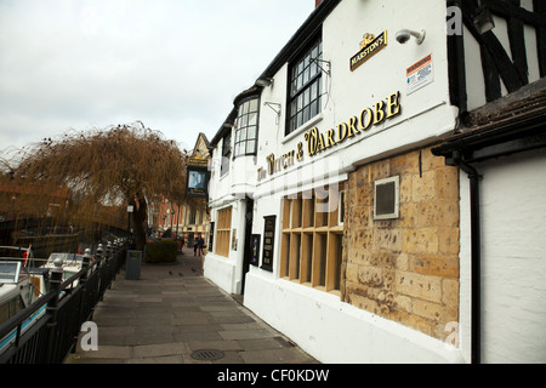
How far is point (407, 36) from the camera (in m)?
3.80
